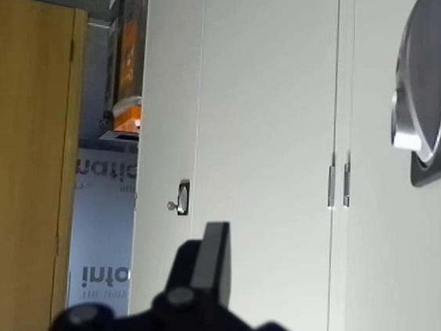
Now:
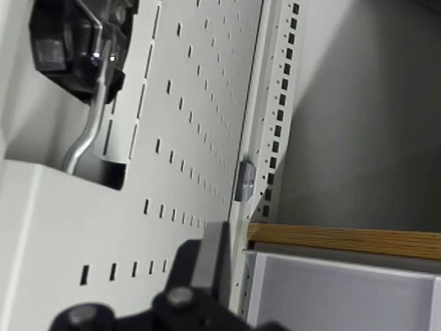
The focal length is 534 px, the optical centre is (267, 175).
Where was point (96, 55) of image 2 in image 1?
moved
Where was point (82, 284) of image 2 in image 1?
out of view
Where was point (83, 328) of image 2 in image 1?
on the gripper
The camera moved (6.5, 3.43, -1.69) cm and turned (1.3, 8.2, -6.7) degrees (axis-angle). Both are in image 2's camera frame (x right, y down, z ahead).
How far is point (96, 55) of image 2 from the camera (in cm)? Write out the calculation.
In image 1: it moved, so can't triangulate
Depth by eye ≈ 23.3 cm
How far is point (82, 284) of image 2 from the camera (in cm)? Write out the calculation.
In image 1: out of view, so can't triangulate
Depth by eye ≈ 25.5 cm
